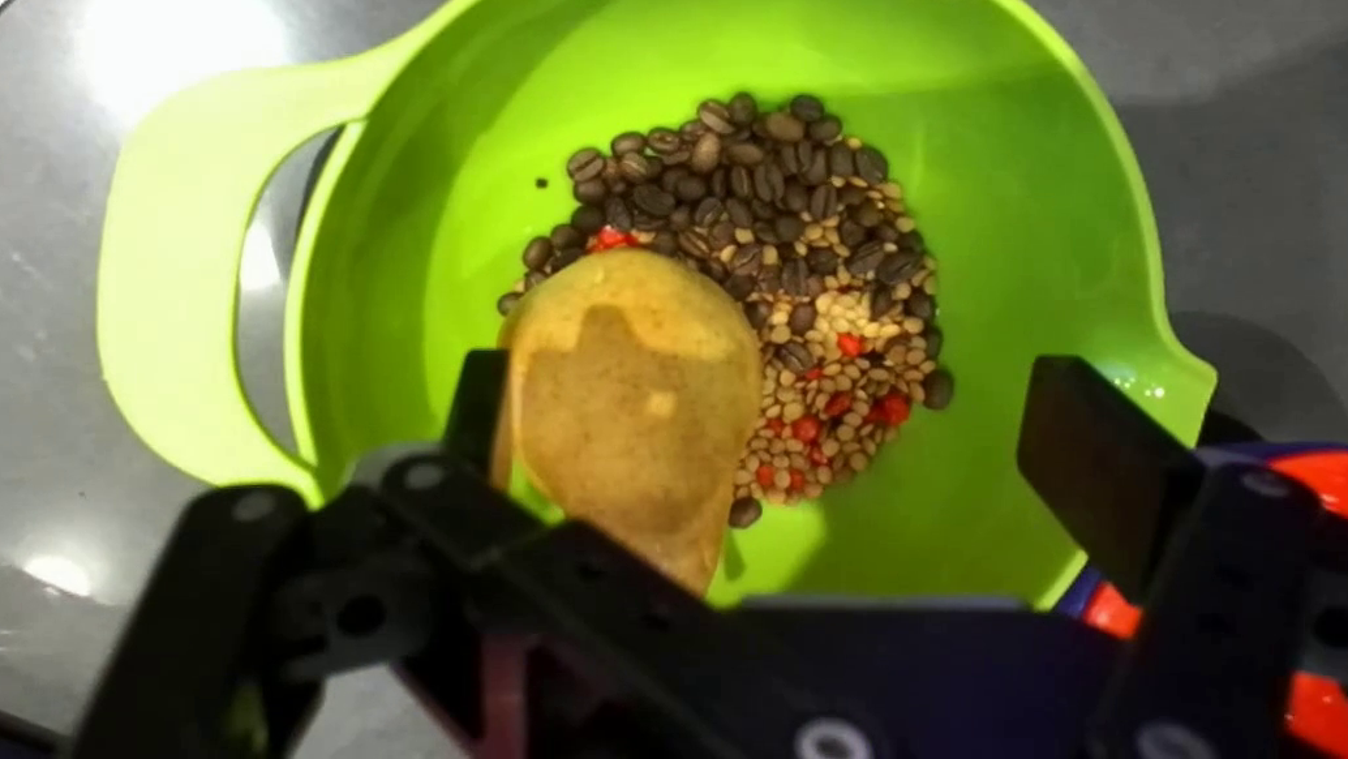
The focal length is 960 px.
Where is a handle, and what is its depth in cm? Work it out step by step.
Location: (205, 150)
Endpoints: (188, 472), (269, 70)
Apparent size = √((269 - 188)² + (472 - 70)²) = 410 px
Real size ≈ 8.4 cm
Distance from the camera = focal length · real size / apparent size = 960 · 8.4 / 410 = 19.7 cm
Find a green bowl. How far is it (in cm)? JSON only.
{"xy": [662, 11], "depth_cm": 24.3}
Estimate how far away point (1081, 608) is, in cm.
26.2
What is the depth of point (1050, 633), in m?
0.093
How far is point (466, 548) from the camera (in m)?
0.100
